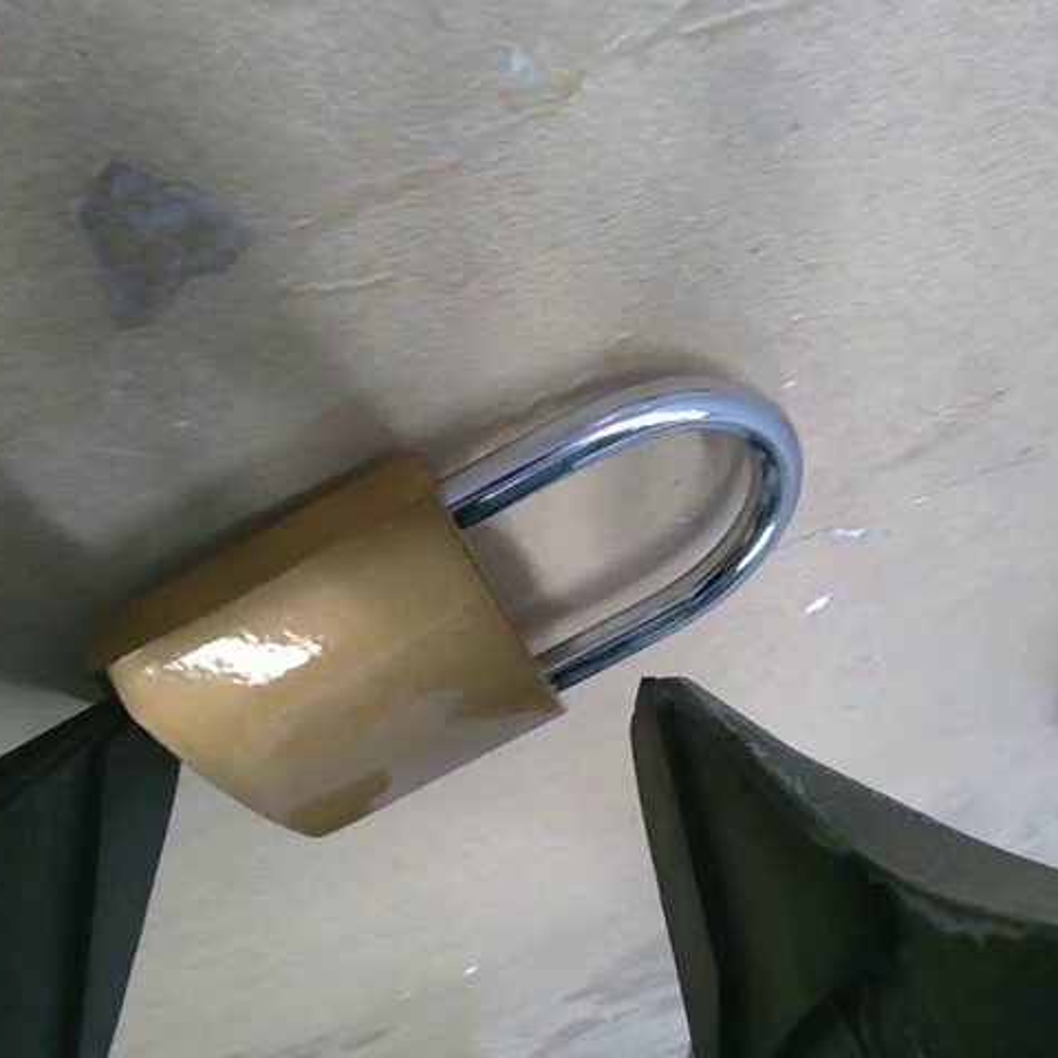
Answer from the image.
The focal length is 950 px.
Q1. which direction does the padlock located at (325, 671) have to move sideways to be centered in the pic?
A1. right

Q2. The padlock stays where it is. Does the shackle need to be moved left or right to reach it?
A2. left

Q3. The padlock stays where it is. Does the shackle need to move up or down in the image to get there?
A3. down

